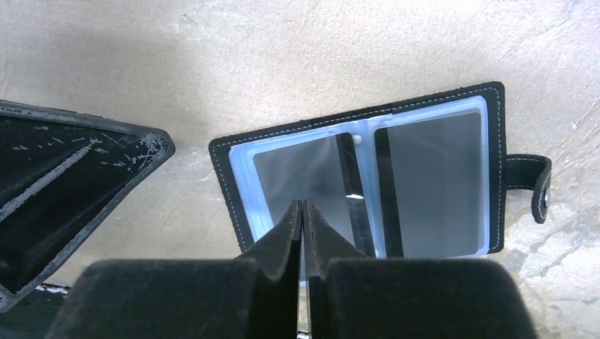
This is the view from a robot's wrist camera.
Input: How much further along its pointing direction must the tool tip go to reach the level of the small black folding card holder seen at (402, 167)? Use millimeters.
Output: 25 mm
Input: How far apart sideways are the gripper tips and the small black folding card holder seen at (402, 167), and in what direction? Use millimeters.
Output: 54 mm to the right
